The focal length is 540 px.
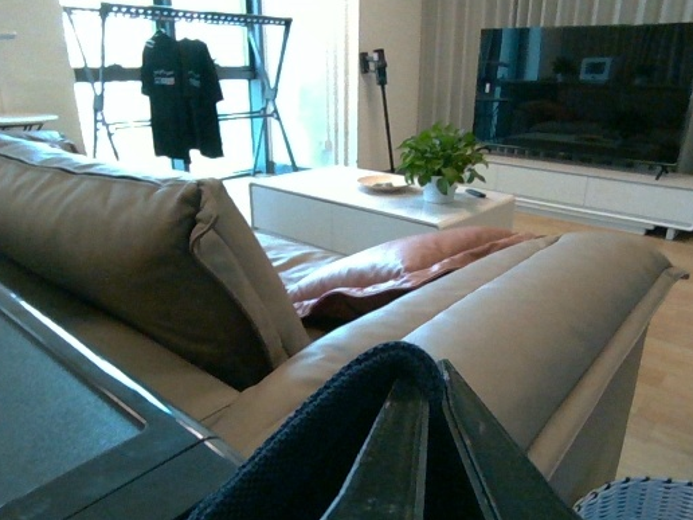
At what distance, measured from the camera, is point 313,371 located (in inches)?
21.82

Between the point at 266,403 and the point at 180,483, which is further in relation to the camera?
the point at 266,403

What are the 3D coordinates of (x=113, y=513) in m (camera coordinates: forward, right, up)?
(0.196, -0.086, -0.093)

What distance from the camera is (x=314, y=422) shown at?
0.094 metres

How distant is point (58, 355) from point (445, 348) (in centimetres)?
37.5

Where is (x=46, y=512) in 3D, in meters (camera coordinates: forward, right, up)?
(0.197, -0.110, -0.093)

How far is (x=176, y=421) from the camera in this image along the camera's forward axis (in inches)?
9.88

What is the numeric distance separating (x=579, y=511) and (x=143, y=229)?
72.0cm

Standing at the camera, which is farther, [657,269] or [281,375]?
[657,269]

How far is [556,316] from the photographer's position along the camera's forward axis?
67.7cm

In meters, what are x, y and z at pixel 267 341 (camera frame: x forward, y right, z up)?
(0.645, -0.094, -0.099)

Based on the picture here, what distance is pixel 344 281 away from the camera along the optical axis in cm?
106.6

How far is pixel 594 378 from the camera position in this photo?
67.4 cm

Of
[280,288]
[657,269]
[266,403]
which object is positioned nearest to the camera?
[266,403]

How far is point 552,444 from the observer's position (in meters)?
0.558

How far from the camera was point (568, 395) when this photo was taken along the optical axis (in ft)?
2.057

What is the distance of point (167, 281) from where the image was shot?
0.594 m

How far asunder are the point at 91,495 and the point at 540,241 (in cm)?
93.7

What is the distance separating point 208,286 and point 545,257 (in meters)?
0.545

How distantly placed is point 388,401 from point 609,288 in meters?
0.816

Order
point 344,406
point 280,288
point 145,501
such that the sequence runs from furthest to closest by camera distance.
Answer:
1. point 280,288
2. point 145,501
3. point 344,406

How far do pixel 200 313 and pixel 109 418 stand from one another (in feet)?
1.198

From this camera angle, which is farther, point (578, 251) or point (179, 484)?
point (578, 251)
